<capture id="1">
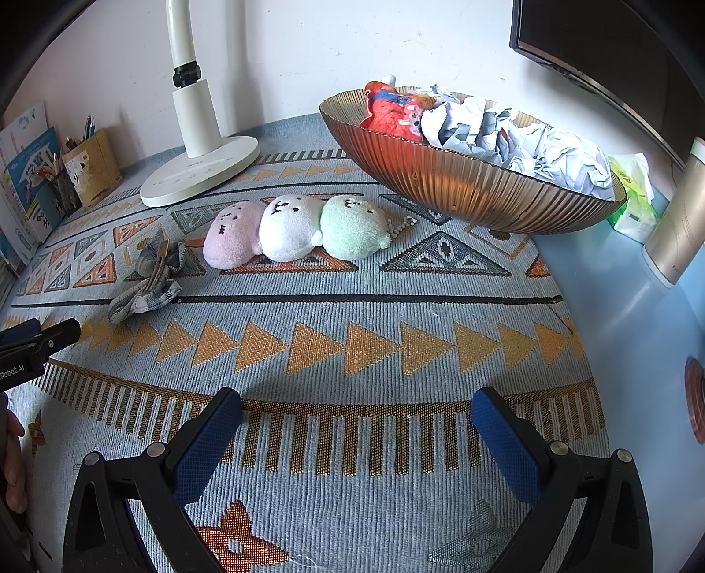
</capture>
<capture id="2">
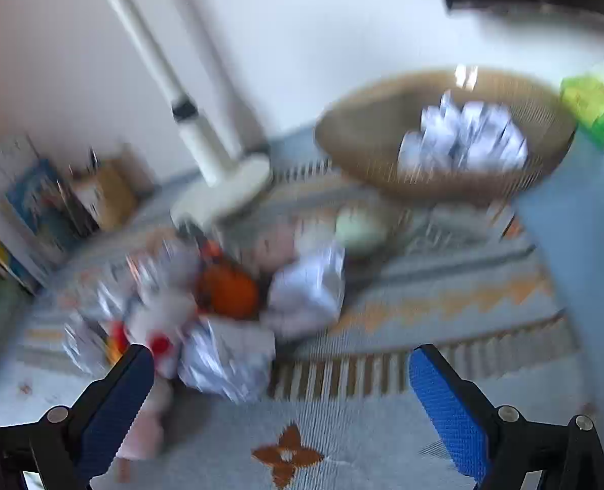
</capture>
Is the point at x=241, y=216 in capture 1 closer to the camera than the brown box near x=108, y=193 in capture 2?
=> Yes
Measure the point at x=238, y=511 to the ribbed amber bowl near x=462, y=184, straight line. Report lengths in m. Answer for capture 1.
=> ~0.182 m
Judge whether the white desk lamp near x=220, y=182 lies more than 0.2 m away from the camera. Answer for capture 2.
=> Yes
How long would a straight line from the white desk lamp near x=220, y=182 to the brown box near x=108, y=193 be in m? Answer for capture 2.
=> ~0.231 m
